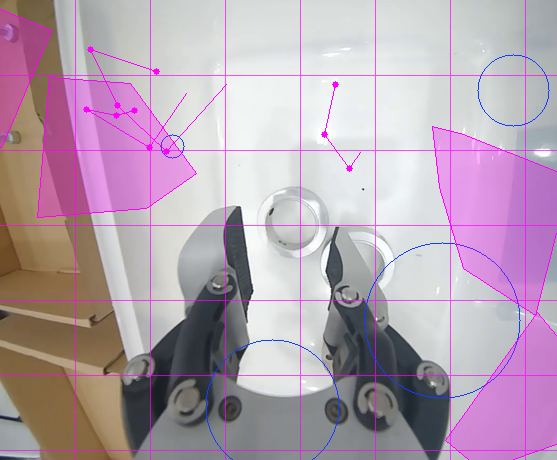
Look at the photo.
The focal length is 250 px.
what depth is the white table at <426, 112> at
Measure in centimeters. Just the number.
14.7
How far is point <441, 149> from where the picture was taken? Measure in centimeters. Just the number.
15.0
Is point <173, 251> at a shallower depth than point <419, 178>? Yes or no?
No.
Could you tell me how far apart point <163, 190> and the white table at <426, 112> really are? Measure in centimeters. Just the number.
19.9
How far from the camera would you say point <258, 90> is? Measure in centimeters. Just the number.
16.9
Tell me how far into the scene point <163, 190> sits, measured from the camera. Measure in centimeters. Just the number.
20.9
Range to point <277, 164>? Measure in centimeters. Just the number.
17.9
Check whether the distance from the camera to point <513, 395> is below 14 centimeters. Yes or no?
No.
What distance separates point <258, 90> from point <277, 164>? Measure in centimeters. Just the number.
5.1
